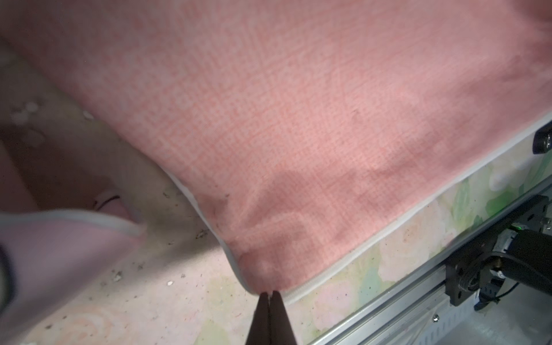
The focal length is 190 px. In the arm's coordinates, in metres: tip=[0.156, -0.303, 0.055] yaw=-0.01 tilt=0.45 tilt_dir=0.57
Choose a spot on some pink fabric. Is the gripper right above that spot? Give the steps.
Pink fabric: pixel (313, 110)
Going straight down, the gripper lands at: (248, 244)
Error right in the picture ≈ 0.023 m
Error up in the picture ≈ 0.080 m
Picture right, in the arm's axes = (cos(yaw), sin(yaw)) = (cos(-0.01), sin(-0.01)) = (1.000, -0.010)
Picture up, in the arm's axes = (-sin(yaw), cos(yaw)) = (0.010, 1.000)
Move = error right × picture right + error up × picture up = 0.023 × (1.000, -0.010) + 0.080 × (0.010, 1.000) = (0.024, 0.080) m
Target = tip + move = (0.156, -0.303) + (0.024, 0.080) = (0.180, -0.223) m
Distance to move = √(0.024² + 0.080²) = 0.084 m
Lined up (within 0.02 m)? 0.084 ≥ 0.02, so no
